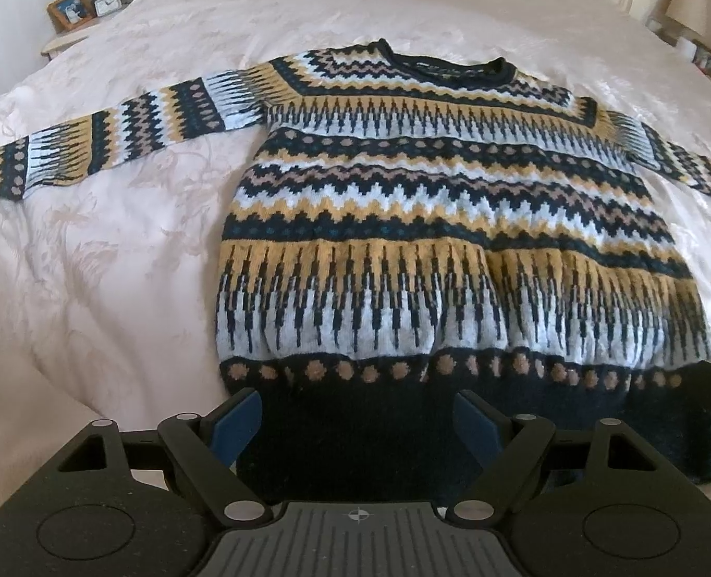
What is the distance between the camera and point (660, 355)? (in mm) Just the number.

205

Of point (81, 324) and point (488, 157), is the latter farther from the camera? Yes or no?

Yes

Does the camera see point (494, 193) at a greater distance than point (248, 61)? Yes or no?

No

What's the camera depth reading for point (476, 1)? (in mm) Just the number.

660

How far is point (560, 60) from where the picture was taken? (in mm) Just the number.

513

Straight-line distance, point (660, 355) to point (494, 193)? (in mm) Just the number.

170

